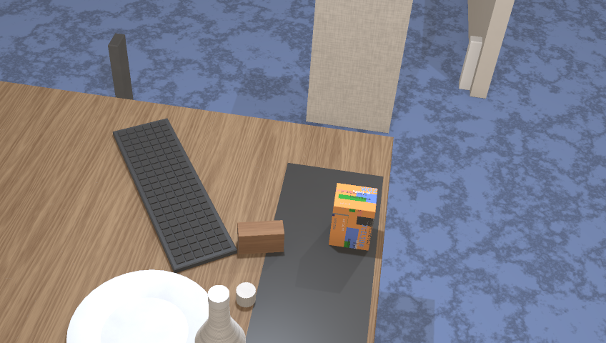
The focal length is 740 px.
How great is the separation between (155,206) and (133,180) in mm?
98

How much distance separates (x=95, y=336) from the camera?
1.300m

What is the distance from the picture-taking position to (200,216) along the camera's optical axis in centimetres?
150.4

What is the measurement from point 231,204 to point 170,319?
309mm

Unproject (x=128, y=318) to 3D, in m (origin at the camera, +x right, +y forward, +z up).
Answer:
(-0.315, 1.334, -0.266)

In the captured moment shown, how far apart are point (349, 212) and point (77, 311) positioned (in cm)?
53.1

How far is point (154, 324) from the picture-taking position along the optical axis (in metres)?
1.328

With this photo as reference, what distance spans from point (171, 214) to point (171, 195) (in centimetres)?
5.5

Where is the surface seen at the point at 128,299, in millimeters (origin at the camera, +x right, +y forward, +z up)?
(-321, 1361, -237)

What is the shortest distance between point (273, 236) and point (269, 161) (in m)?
0.268

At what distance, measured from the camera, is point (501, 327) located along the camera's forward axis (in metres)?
2.466

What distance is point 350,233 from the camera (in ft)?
4.780

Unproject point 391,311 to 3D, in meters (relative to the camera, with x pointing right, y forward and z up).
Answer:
(0.300, 2.488, -0.472)

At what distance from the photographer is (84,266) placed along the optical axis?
141.7 cm

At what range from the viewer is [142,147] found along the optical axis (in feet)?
5.400

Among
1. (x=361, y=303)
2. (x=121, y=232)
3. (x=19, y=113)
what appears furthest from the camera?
(x=19, y=113)

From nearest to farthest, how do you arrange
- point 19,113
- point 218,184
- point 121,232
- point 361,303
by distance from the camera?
point 361,303 < point 121,232 < point 218,184 < point 19,113

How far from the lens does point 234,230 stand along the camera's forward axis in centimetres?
150.5

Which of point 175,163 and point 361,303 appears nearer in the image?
point 361,303

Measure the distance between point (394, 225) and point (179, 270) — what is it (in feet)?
4.844

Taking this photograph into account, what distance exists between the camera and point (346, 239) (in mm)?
1470

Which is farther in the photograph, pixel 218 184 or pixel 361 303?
pixel 218 184
